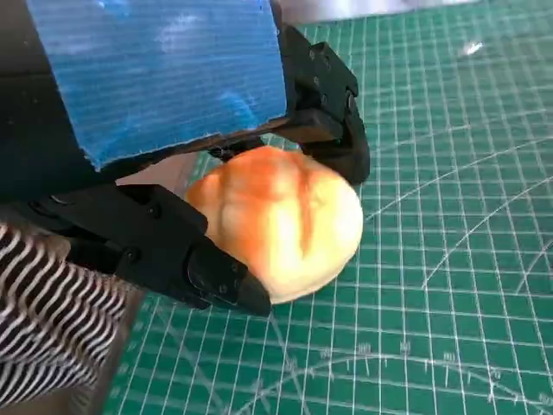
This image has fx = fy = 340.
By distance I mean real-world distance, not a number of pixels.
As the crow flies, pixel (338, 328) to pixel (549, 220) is 10.8 cm.
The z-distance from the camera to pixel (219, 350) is 15.1 cm.
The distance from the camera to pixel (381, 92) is 22.5 cm.
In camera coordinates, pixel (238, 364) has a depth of 14.6 cm.
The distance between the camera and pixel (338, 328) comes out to 14.5 cm.
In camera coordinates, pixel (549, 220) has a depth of 15.2 cm.
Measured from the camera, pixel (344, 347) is 13.9 cm away.
